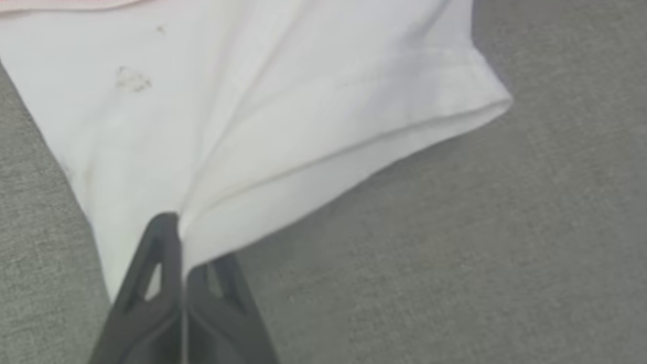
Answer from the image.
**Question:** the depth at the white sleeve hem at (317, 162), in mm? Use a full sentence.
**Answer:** The distance between the camera and the white sleeve hem at (317, 162) comes out to 137 millimetres.

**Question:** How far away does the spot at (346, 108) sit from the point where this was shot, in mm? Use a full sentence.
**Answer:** By my estimate, the spot at (346, 108) is 143 millimetres from the camera.

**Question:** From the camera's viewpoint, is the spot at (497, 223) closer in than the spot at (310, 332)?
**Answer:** no

